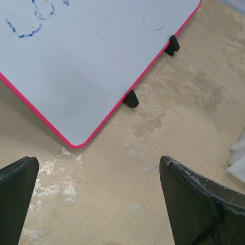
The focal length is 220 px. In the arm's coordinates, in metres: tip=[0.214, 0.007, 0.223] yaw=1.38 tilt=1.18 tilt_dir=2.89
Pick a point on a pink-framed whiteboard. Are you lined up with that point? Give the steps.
Pink-framed whiteboard: pixel (83, 50)
Where the gripper would land if lowered vertically: (81, 185)
Error right in the image ≈ -0.010 m
Error up in the image ≈ 0.173 m
Image right, in the arm's axes = (cos(yaw), sin(yaw)) = (cos(1.38), sin(1.38)) = (0.190, 0.982)
Image up, in the arm's axes = (-sin(yaw), cos(yaw)) = (-0.982, 0.190)
Move = error right * image right + error up * image up = -0.010 * (0.190, 0.982) + 0.173 * (-0.982, 0.190) = (-0.172, 0.023) m
Target = tip + move = (0.214, 0.007) + (-0.172, 0.023) = (0.042, 0.030) m
Distance to move = sqrt((-0.172)^2 + 0.023^2) = 0.174 m
Lined up (within 0.02 m)? 0.174 >= 0.02, so no
